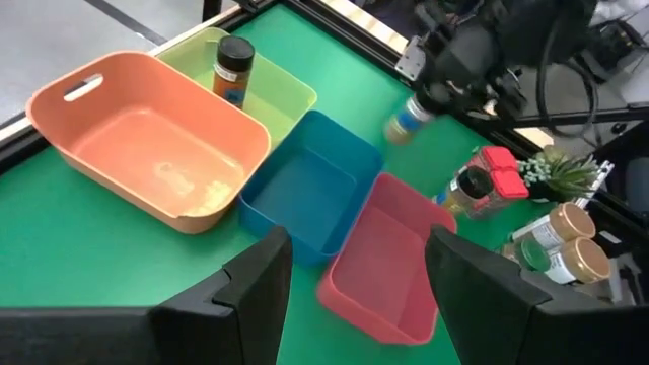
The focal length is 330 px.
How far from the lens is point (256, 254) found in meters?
0.08

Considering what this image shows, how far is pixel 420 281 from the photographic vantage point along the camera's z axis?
42.4 centimetres

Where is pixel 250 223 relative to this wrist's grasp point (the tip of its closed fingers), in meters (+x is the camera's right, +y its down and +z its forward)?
(-0.096, 0.023, 0.260)

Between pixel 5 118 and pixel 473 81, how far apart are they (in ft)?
5.20

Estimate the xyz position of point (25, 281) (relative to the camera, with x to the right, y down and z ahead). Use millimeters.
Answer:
(-271, 85, 292)

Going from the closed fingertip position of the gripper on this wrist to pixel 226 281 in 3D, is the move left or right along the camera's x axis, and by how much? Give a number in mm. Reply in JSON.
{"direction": "left", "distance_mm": 31}

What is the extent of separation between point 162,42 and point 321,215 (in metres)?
1.68

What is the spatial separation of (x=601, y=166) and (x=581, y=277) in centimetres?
32.7

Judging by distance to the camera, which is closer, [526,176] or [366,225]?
[366,225]

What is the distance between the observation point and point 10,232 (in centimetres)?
30.7

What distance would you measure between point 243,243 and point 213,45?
30.3cm

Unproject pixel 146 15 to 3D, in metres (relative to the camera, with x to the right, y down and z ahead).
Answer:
(-0.966, -0.911, 1.735)

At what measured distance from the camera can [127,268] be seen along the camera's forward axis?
32.7cm

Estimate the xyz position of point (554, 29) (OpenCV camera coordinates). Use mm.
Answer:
(199, -137, 284)

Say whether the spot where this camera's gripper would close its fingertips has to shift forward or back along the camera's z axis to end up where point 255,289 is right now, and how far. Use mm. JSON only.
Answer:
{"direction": "back", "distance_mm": 43}

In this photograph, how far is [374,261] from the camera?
17.20 inches

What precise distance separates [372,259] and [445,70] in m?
0.25

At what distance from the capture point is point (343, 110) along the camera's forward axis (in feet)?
1.92

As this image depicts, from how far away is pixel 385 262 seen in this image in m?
0.44

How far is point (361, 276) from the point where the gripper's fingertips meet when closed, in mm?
324

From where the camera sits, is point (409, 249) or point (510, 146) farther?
point (510, 146)

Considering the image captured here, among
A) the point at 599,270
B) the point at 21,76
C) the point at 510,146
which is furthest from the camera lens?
the point at 21,76

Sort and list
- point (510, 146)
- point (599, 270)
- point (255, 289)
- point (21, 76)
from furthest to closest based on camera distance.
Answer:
point (21, 76) > point (510, 146) > point (599, 270) > point (255, 289)

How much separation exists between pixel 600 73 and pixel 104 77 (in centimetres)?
469.5

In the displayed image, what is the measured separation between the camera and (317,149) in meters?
0.49

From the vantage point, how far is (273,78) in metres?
0.49

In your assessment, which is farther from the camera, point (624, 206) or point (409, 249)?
point (624, 206)
